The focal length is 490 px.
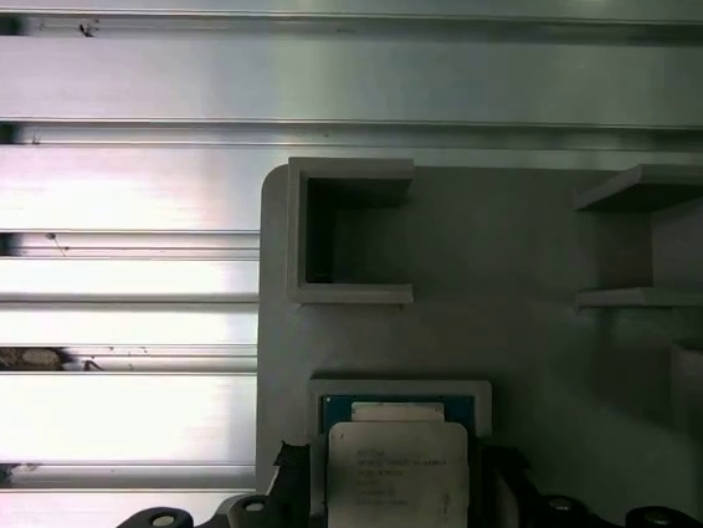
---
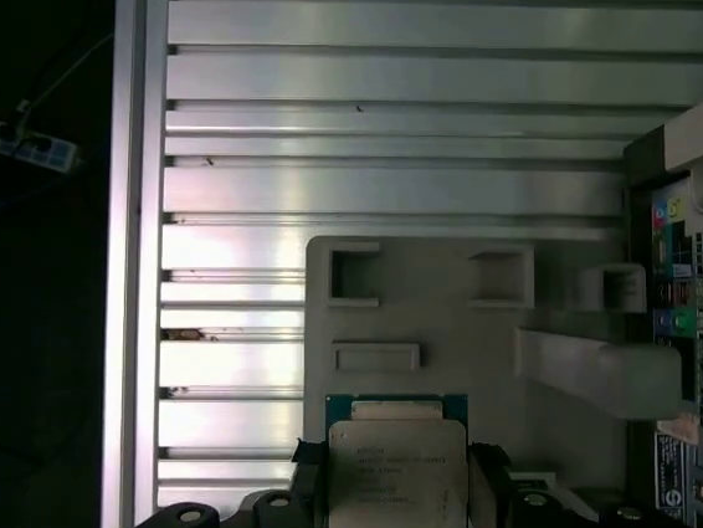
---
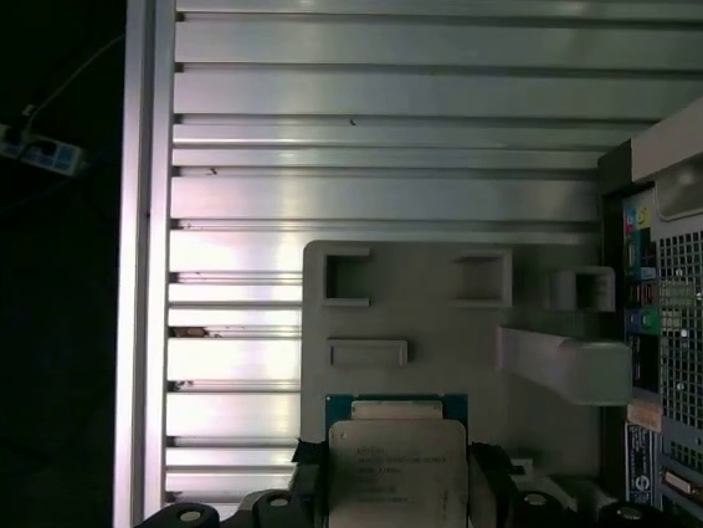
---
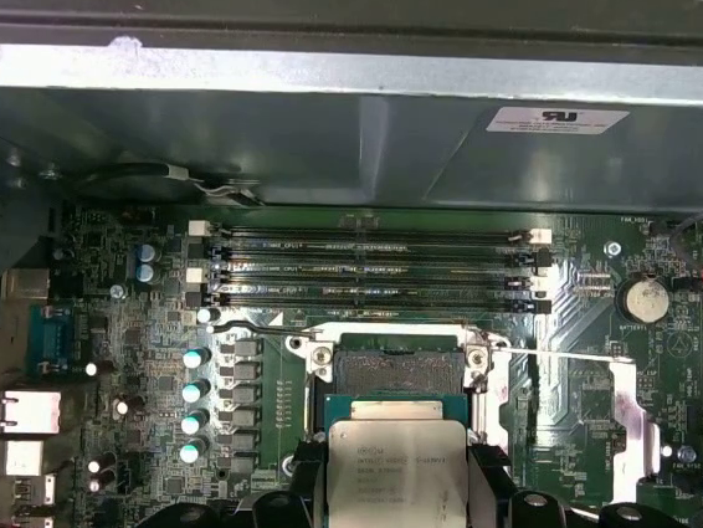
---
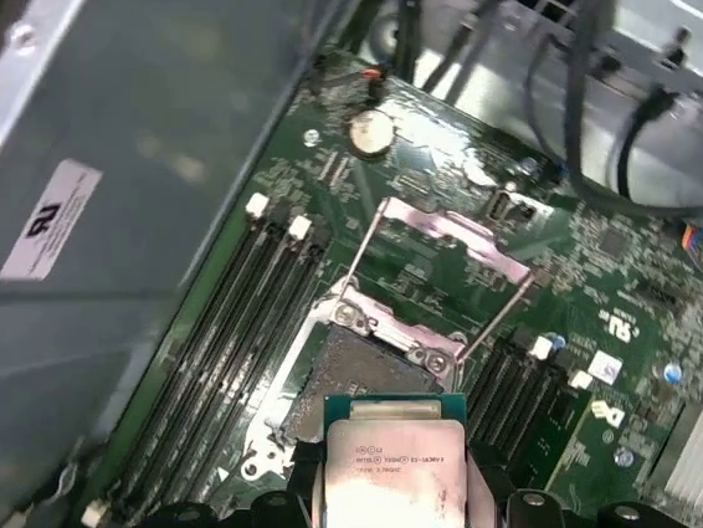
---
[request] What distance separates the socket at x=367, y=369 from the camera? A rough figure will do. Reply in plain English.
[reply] Roughly 220 millimeters.
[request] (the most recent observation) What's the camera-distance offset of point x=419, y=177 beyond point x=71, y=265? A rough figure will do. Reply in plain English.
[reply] Approximately 95 millimeters.
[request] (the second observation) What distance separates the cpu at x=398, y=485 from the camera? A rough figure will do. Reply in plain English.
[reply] Somewhere near 149 millimeters.
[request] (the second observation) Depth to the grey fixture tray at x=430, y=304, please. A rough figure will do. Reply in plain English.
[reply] 328 millimeters, roughly.
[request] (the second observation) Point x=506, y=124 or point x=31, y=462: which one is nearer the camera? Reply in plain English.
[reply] Point x=506, y=124 is the nearer one.
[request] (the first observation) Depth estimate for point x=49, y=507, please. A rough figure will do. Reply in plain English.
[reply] 169 millimeters, roughly.
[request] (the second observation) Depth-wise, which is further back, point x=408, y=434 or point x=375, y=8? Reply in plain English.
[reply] Point x=375, y=8 sits farther back.
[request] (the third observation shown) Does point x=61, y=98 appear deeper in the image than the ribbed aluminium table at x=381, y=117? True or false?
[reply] true
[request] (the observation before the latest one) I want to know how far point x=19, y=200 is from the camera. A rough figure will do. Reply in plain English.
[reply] 174 millimeters, roughly.
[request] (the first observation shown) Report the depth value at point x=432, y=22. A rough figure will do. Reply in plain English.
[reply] I'd estimate 180 millimeters.
